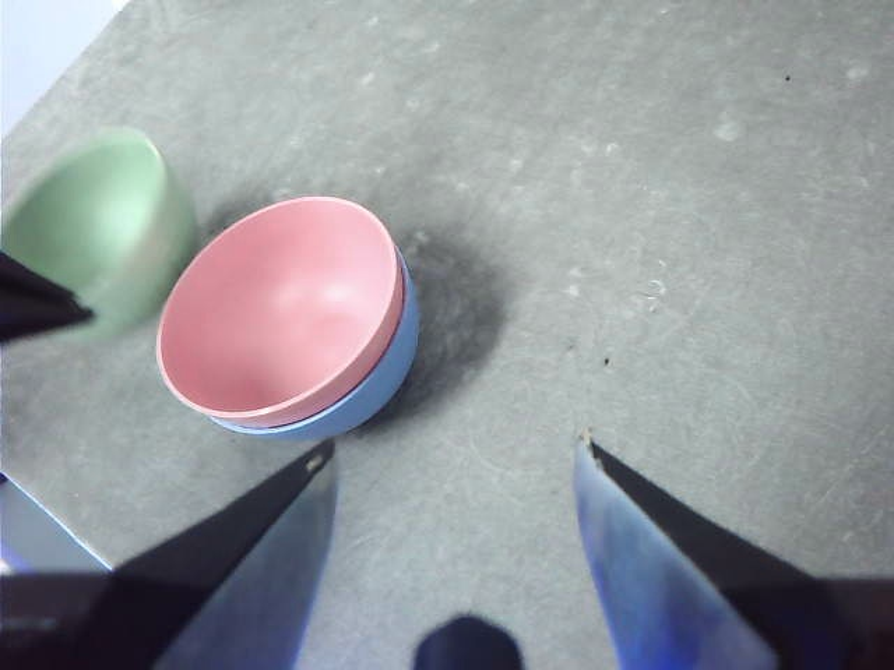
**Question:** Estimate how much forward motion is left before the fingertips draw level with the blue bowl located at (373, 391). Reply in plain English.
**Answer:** The axial distance from the jaws to the blue bowl located at (373, 391) is 19.1cm.

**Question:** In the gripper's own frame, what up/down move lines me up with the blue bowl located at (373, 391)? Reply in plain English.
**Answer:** The TCP, moving up or down in the gripper's frame to center on the blue bowl located at (373, 391), needs to go 8.0cm down.

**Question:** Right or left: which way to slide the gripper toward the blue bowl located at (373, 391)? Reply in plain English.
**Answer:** Horizontally, the blue bowl located at (373, 391) is offset from the gripper to the left.

